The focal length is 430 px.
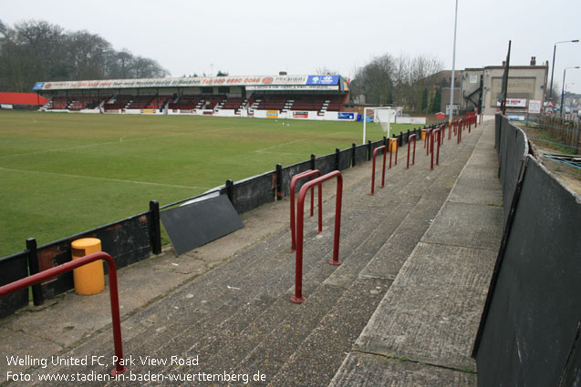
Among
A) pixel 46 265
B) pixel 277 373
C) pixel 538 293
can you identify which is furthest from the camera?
pixel 46 265

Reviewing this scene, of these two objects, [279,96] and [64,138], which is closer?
[64,138]

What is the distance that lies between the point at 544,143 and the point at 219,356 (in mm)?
23446

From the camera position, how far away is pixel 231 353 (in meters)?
4.07

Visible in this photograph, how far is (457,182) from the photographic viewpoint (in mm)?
11539

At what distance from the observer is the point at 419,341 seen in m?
3.89

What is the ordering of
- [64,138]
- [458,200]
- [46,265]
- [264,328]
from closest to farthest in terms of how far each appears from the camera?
[264,328]
[46,265]
[458,200]
[64,138]

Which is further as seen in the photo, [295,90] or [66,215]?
[295,90]

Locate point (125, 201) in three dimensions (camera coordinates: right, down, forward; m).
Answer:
(-4.19, 0.21, 11.04)

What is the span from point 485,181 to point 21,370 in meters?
11.0

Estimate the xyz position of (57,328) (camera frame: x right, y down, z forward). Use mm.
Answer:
(-2602, 1510, 4863)

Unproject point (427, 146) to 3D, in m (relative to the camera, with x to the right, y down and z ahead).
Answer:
(6.11, -2.12, 19.41)

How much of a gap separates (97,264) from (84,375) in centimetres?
213

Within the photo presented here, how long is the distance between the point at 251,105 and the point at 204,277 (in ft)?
202

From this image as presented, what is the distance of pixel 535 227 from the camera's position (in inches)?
95.9

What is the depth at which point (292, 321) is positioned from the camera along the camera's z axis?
4.64 metres

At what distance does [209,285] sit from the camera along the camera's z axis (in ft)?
19.1

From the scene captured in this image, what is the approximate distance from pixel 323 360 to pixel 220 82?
221 feet

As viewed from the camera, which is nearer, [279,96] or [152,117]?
[152,117]

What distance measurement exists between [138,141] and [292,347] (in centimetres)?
2415

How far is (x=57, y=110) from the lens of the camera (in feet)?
248

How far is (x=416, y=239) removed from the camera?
7285mm

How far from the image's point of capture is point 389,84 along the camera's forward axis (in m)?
77.4
